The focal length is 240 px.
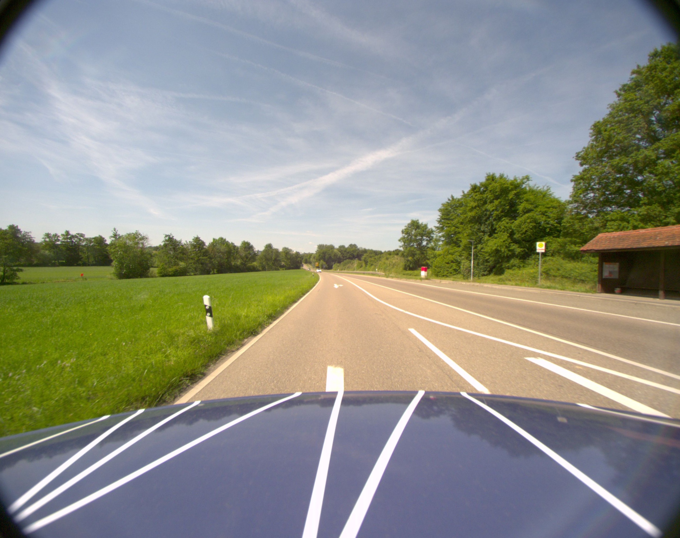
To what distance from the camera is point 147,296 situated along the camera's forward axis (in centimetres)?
1420

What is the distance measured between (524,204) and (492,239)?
3.88m

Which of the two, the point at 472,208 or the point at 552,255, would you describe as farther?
the point at 472,208

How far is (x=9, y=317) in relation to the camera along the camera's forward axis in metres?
8.03

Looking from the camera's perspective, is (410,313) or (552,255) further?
(552,255)

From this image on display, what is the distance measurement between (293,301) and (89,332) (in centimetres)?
663

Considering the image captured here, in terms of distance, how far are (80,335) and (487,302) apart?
540 inches

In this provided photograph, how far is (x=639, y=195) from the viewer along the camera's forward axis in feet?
42.8

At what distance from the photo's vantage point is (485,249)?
24206 mm

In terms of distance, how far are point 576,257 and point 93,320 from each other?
27.4m

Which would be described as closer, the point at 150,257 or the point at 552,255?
the point at 552,255

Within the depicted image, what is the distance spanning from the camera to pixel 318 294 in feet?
51.1

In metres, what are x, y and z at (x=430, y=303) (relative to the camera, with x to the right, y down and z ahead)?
(3.97, 1.40, 10.69)

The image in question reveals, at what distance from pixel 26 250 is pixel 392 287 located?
7230 cm

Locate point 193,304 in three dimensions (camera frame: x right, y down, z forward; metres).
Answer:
(-6.75, 1.51, 10.91)

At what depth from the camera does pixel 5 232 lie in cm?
4572

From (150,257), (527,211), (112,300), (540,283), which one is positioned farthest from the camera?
(150,257)

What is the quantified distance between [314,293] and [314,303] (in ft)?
15.2

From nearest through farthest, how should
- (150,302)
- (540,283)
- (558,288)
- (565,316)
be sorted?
(565,316)
(150,302)
(558,288)
(540,283)

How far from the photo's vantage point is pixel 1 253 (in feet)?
142

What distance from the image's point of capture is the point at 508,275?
67.2ft

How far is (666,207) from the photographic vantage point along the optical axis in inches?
509

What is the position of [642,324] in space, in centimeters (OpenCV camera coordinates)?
(798, 141, 632)
